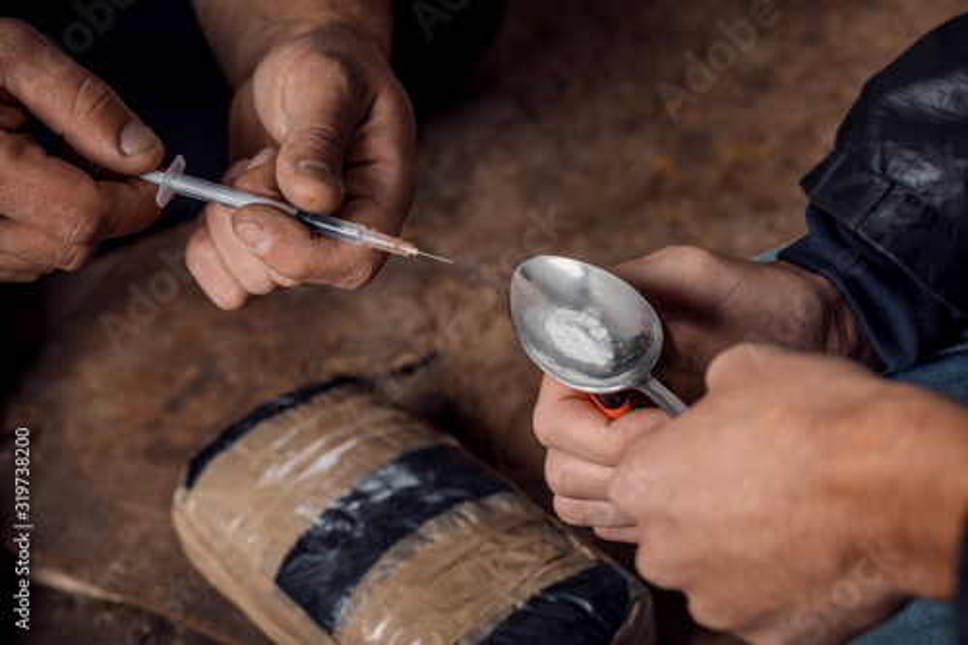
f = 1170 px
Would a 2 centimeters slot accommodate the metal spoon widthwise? no
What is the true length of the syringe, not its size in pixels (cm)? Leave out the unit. 12.0
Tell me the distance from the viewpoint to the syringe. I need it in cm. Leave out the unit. 43.9
